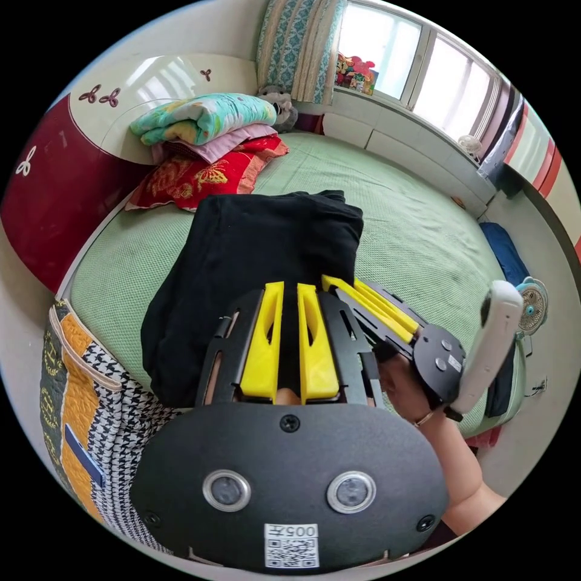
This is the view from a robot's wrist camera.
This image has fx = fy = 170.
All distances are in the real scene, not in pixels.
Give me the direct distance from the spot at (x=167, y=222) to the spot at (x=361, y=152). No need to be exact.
61 inches.
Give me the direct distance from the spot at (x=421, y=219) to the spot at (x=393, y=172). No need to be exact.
25 inches.
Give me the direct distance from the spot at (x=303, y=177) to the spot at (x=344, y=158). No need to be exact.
21 inches.
